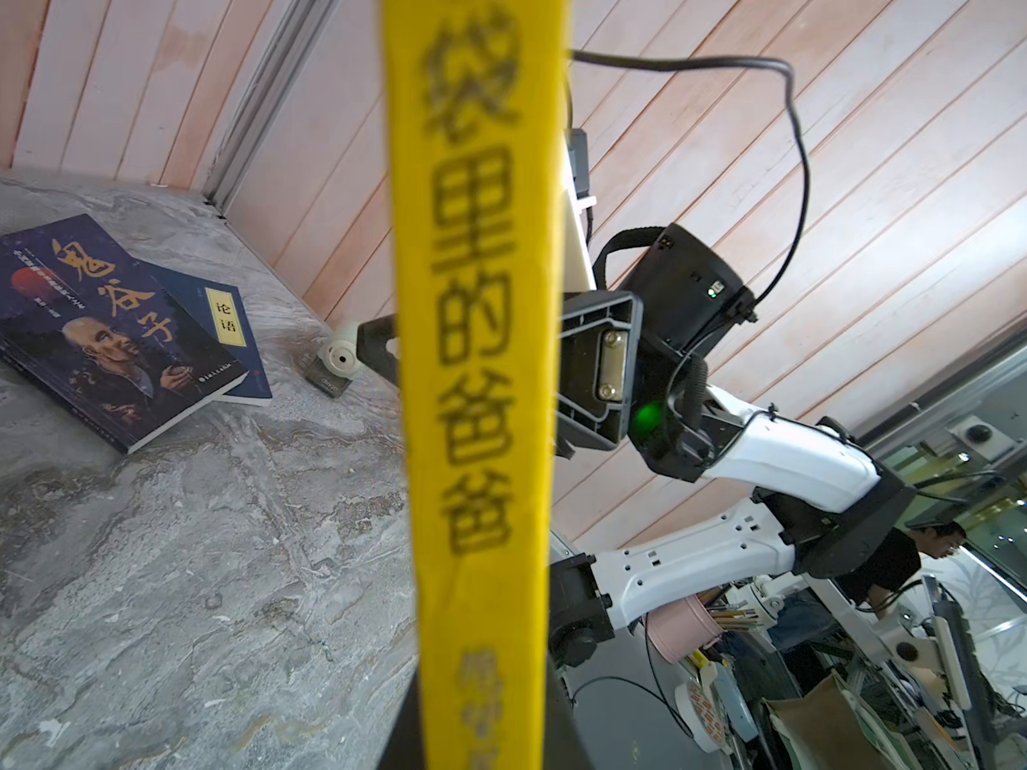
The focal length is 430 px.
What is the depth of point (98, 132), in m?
0.53
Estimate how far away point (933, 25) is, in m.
0.52
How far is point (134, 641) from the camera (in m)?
0.29
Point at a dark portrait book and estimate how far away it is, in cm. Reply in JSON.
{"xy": [45, 290], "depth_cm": 37.1}
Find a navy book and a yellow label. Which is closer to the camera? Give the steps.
Navy book: pixel (208, 300), depth ≈ 52.2 cm
Yellow label: pixel (503, 351), depth ≈ 4.6 cm
Comparison: 4.6 < 52.2
Answer: yellow label
